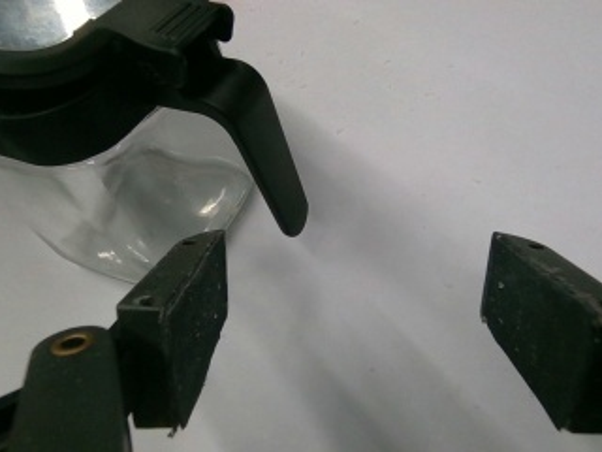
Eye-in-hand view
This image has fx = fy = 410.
Distance of the surface at 343,322 from the lens?
Answer: 0.138m.
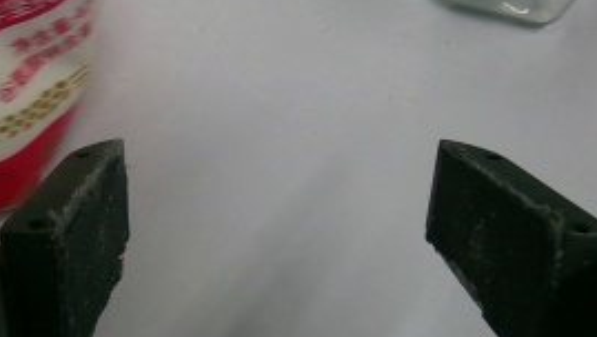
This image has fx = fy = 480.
Distance of the surface at 464,89 from the lens?
Answer: 0.229m.
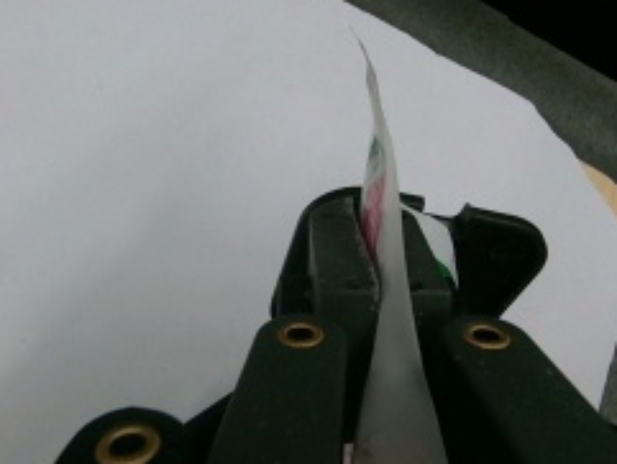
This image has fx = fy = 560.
Distance of the surface at 582,108 from the lens?
Answer: 1.383m.
